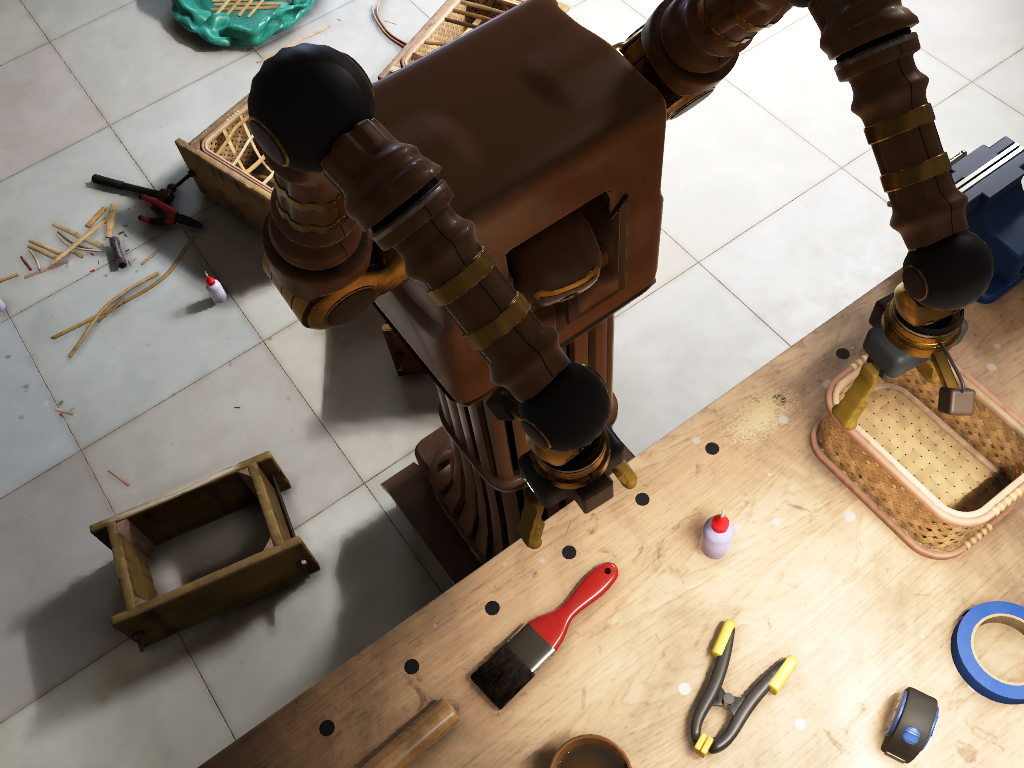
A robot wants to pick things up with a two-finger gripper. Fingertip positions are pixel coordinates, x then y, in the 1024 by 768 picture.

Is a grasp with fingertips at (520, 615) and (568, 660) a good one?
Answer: Yes

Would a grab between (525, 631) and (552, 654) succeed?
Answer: No

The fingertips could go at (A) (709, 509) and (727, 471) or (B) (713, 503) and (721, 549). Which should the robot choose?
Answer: B

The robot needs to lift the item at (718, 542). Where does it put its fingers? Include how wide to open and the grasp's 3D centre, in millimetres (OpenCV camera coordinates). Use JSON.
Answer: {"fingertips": [[702, 513], [733, 541]], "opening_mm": 49, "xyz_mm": [246, 172, 1157]}

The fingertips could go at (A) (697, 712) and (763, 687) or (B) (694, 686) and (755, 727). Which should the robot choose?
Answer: B

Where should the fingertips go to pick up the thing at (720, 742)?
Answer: [[698, 677], [762, 717]]

